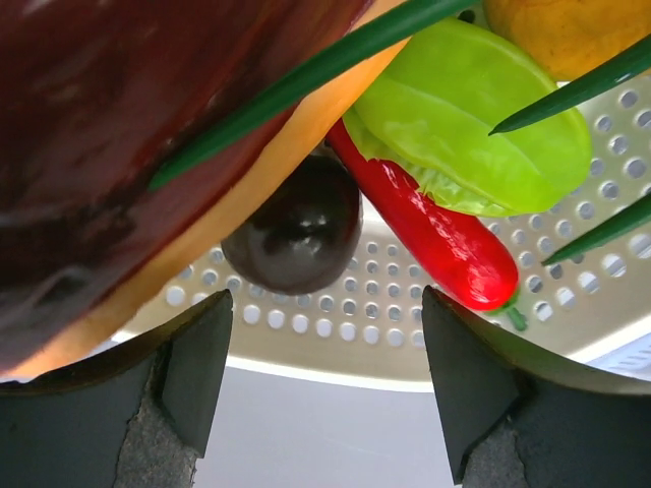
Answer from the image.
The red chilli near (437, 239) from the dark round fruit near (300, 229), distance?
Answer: About 0.055m.
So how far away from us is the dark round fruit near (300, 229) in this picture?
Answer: Roughly 0.157m from the viewpoint.
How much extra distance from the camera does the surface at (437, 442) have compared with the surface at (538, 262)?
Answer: Depth difference is 0.169m.
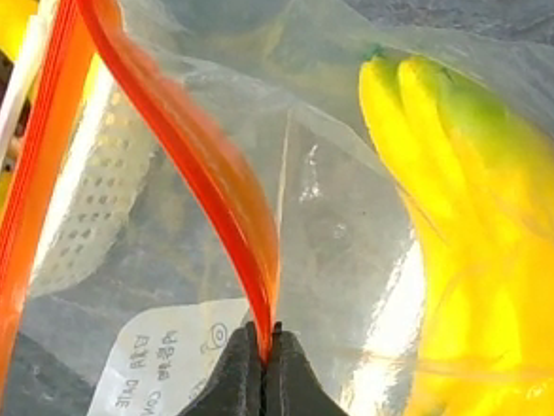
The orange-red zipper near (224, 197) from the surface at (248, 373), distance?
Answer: About 0.042m.
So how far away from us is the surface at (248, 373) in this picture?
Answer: Roughly 0.117m from the viewpoint.
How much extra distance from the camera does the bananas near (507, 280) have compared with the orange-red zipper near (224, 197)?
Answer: Depth difference is 0.090m.
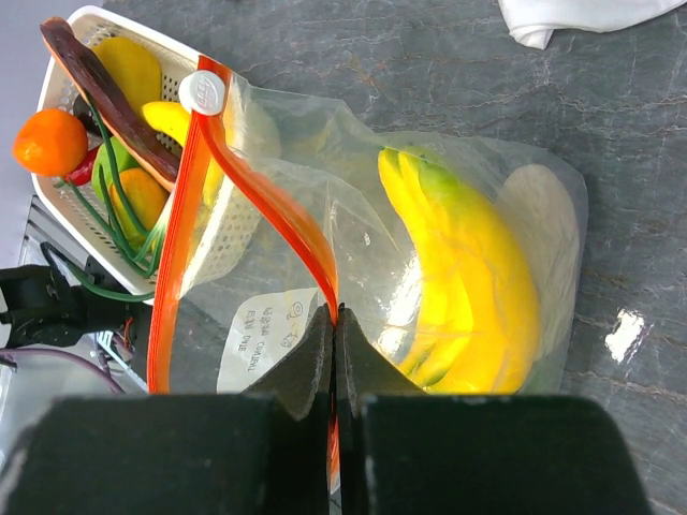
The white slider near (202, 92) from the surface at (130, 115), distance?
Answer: About 0.336m.
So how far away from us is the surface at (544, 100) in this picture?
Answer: Roughly 0.309m from the viewpoint.
